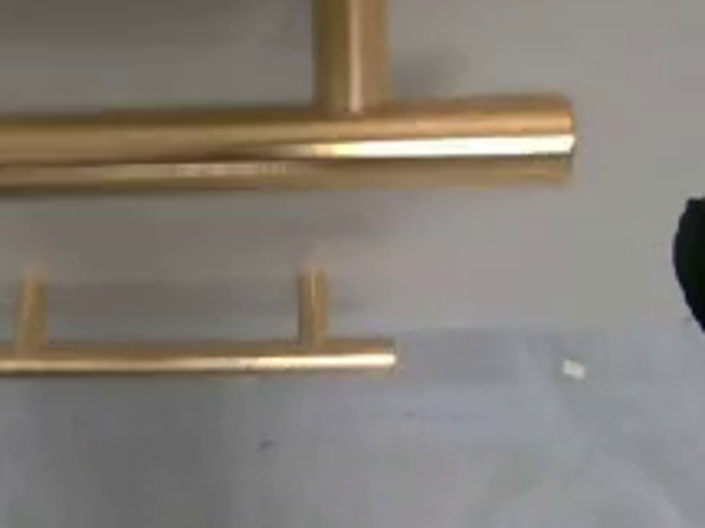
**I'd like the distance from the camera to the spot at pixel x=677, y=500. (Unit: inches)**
It's 21.8 inches away.

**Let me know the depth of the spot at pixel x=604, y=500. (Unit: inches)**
21.7 inches.

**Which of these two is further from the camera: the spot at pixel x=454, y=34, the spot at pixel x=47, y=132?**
The spot at pixel x=454, y=34 sits farther back.

